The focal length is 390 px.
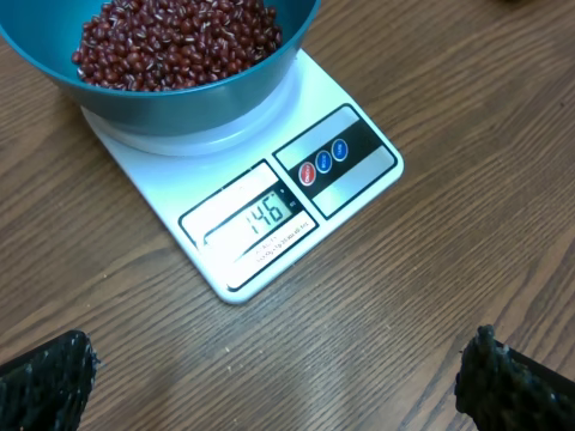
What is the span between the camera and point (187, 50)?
0.231 meters

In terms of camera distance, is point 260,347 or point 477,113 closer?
point 260,347

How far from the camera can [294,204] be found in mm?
243

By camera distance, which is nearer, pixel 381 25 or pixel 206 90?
pixel 206 90

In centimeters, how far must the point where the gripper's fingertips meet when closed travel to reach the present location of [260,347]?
14.0

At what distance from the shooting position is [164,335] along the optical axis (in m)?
0.226

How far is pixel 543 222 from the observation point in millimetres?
272

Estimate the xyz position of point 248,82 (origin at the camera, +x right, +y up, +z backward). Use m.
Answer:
(-0.018, 0.061, -0.179)

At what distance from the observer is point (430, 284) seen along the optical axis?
24.9 centimetres

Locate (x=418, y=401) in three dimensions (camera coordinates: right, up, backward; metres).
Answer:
(0.076, -0.108, -0.224)

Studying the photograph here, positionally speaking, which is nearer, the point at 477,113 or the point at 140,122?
the point at 140,122

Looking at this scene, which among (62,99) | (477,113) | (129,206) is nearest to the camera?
(129,206)

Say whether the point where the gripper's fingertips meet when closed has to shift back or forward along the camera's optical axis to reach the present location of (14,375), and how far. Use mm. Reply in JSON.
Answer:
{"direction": "back", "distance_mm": 27}

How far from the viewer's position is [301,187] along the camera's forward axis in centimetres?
24.7

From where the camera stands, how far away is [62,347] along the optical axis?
0.270 ft

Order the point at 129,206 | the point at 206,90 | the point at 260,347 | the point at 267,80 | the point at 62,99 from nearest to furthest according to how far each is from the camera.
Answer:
the point at 206,90 < the point at 267,80 < the point at 260,347 < the point at 129,206 < the point at 62,99

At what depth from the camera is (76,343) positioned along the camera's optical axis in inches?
3.44

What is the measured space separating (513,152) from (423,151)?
7.0 cm

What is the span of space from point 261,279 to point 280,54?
0.122 meters

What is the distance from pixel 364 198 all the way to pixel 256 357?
118mm

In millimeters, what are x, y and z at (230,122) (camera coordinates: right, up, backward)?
(-33, 54, -228)

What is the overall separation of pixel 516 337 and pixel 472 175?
0.112 meters

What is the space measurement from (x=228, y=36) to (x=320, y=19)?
118mm

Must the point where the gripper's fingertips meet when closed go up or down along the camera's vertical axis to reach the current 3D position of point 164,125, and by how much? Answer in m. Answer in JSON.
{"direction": "up", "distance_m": 0.080}

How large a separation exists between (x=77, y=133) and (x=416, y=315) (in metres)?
0.258

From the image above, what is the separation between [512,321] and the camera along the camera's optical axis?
245 millimetres

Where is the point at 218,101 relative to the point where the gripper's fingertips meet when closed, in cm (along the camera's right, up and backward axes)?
(-3.1, 8.8, -8.8)
